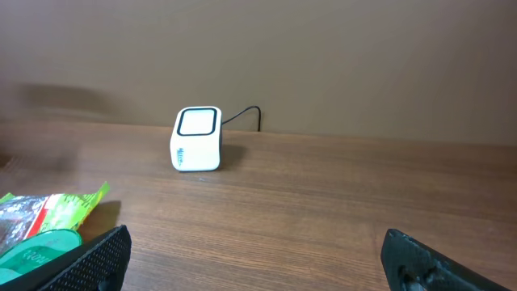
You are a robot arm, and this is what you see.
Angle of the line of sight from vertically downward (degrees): 64
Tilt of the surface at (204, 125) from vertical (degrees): 72
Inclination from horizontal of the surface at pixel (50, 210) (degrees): 17
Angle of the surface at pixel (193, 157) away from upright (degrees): 3
